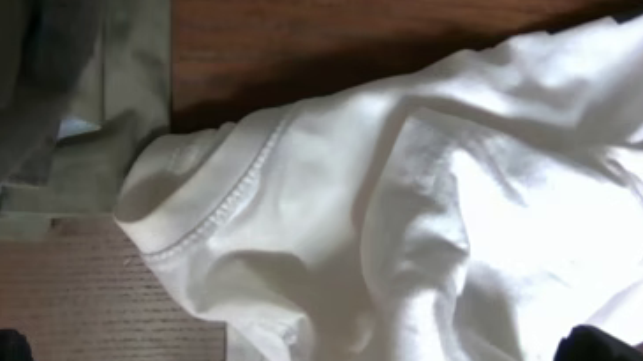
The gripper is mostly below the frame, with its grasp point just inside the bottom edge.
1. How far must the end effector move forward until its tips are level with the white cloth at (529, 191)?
4.1 in
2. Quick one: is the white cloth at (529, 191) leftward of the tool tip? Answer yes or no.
No
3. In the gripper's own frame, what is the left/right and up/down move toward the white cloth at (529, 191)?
Right 3.2 in / down 1.1 in
